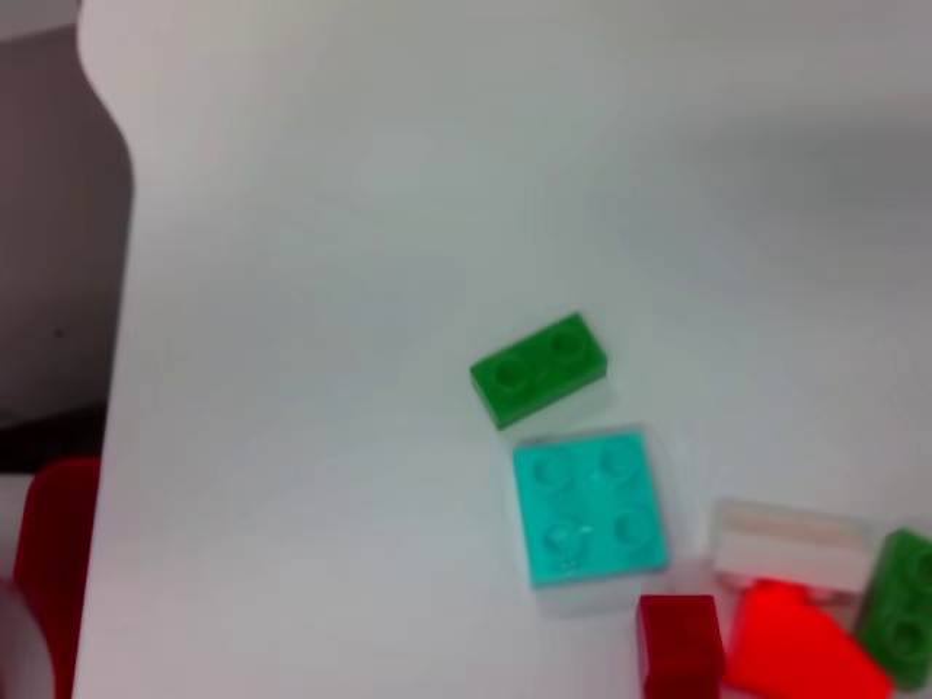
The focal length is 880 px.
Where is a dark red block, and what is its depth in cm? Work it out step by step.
Pixel: (677, 647)
Edges: (638, 646), (723, 646)
Apparent size = 723 - 638 = 85 px
Real size ≈ 1.7 cm
Depth = focal length * real size / apparent size = 880 * 1.7 / 85 = 17.6 cm
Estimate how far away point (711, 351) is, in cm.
22.5
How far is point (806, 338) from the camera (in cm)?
22.5
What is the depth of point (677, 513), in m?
0.210
